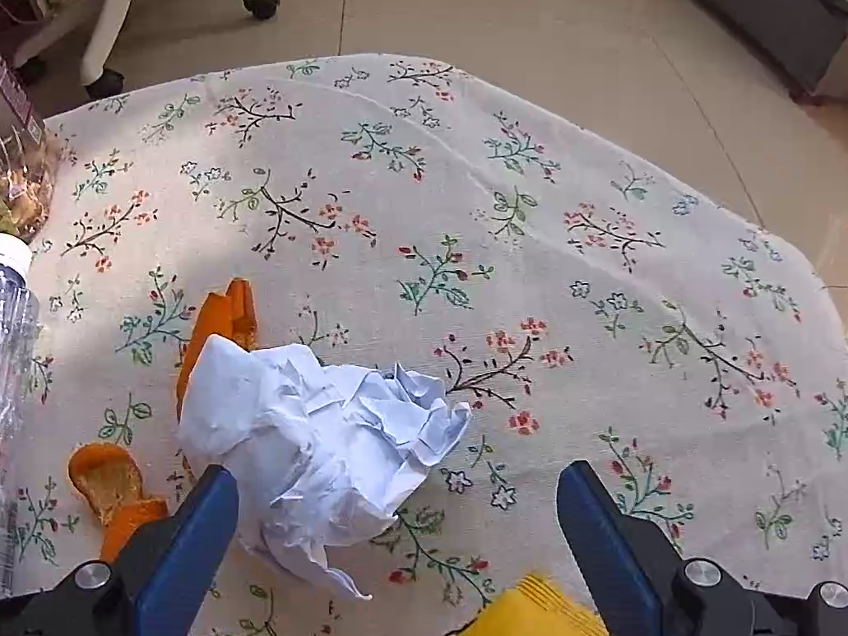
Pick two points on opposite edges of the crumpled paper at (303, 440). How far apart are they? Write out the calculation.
Real size ~ 7.1 cm
Endpoints: (192, 376), (406, 501)
Size in pixels = sqrt((406 - 192)**2 + (501 - 376)**2) = 248 px
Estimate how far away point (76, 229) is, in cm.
23.8
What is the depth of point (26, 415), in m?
0.194
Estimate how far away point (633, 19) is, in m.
0.782
